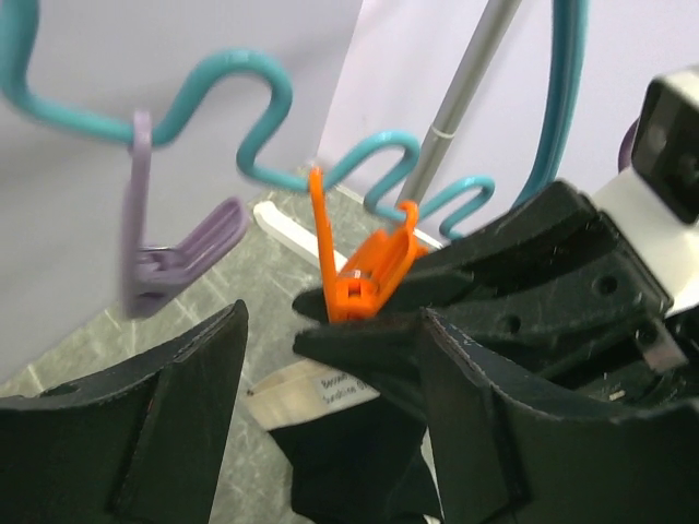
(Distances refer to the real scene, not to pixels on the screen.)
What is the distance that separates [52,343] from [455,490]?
0.426m

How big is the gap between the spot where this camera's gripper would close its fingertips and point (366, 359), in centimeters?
3.2

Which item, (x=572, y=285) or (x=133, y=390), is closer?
(x=133, y=390)

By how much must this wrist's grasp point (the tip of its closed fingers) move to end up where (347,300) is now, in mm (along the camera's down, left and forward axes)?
(-4, -6, 12)

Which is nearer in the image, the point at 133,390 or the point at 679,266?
the point at 133,390

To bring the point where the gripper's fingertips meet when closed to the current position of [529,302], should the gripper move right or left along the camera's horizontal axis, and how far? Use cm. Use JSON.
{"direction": "right", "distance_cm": 6.8}

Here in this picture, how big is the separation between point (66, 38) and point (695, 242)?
346mm

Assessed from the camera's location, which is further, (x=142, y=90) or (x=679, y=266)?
(x=142, y=90)

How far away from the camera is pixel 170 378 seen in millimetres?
87

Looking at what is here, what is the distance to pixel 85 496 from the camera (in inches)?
2.52

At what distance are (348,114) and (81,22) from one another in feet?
1.574

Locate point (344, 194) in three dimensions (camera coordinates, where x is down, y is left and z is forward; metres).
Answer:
(-0.117, 0.006, 0.715)

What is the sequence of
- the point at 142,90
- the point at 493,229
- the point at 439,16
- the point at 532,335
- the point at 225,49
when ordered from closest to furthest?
the point at 532,335, the point at 493,229, the point at 142,90, the point at 225,49, the point at 439,16

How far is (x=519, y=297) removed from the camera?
15.0 centimetres

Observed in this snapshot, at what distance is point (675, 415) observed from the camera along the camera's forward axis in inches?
1.44

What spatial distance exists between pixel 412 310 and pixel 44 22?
0.893ft

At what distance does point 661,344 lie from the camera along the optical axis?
13.7 centimetres

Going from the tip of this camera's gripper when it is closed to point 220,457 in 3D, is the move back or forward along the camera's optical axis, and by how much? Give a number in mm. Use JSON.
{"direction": "back", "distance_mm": 27}

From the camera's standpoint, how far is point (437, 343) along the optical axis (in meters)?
0.118

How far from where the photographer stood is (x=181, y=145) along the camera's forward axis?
16.63 inches

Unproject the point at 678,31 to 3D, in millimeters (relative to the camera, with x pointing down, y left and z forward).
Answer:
(-264, -374, 480)

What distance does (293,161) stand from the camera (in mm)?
696

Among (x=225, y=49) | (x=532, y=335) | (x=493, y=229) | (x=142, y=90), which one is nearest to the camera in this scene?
(x=532, y=335)

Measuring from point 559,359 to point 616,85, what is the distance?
52.9cm

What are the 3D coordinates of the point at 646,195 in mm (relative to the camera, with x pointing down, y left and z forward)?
(-26, -111, 158)

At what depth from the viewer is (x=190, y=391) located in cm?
9.8

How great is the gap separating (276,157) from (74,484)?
60.7cm
